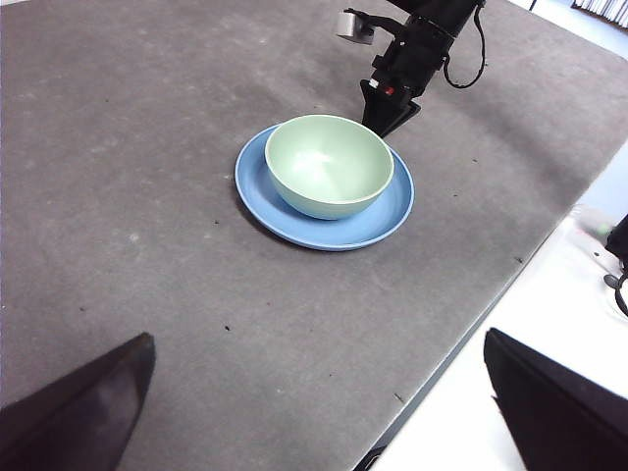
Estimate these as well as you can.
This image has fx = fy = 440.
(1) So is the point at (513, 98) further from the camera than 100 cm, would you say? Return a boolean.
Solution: False
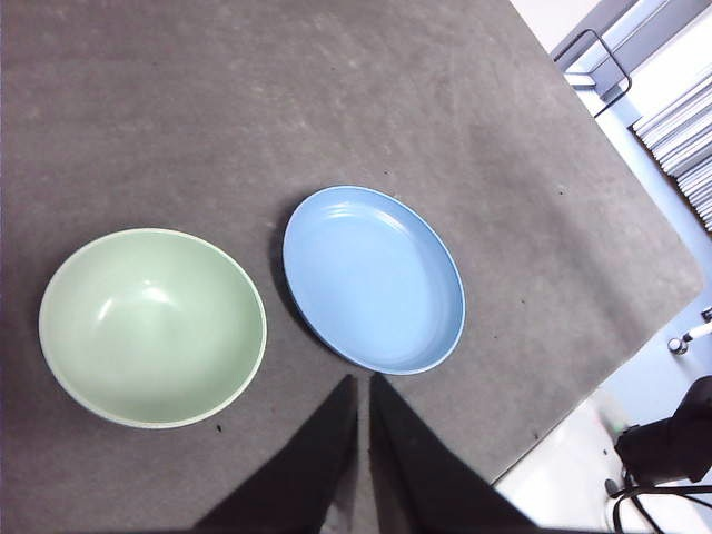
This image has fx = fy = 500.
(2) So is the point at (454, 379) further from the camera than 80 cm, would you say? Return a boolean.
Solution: False
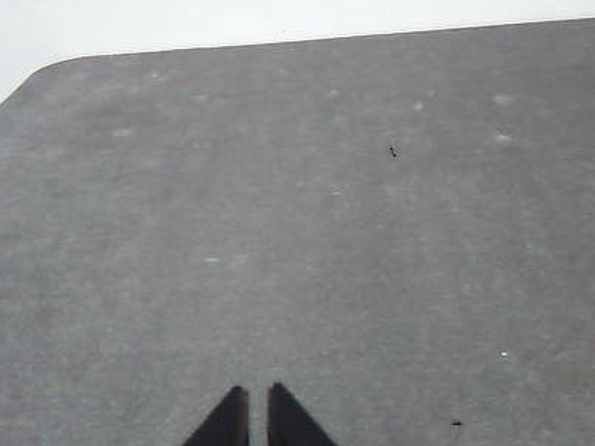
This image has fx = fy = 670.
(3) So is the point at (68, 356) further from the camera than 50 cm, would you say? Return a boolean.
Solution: False
